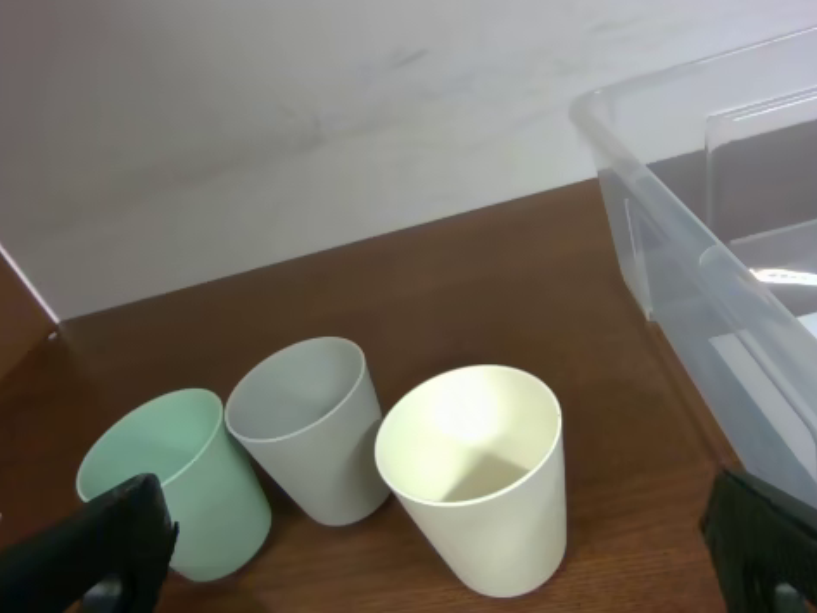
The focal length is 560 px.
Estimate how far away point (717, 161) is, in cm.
40.8
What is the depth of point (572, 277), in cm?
45.8
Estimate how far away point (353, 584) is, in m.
0.282
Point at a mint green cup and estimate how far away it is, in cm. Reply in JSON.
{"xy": [168, 441], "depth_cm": 32.5}
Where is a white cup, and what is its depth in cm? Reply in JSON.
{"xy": [301, 403], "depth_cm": 33.2}
